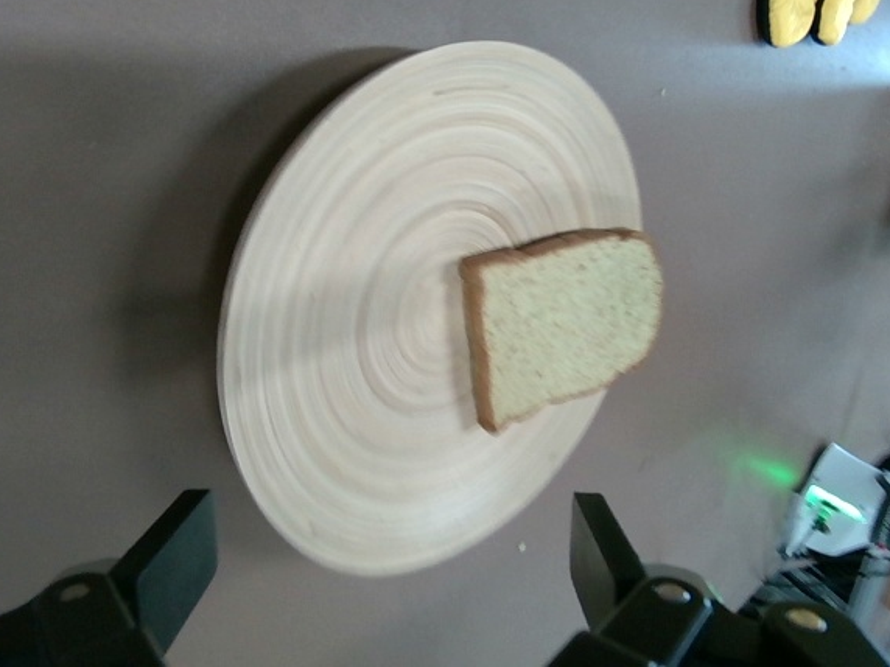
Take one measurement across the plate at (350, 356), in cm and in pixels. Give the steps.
Actual span: about 30.5 cm
Edge pixels: (363, 574), (480, 42)
Span in the image = sqrt((480 - 363)^2 + (574 - 42)^2) = 545 px
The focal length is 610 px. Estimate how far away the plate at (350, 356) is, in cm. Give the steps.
Distance from the camera = focal length * actual span / span in the image = 610 * 30.5 / 545 = 34.1 cm
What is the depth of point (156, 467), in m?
0.292
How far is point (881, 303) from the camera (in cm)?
109.1
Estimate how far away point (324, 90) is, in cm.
29.5
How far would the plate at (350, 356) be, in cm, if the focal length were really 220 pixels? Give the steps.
Distance from the camera = focal length * actual span / span in the image = 220 * 30.5 / 545 = 12.3 cm
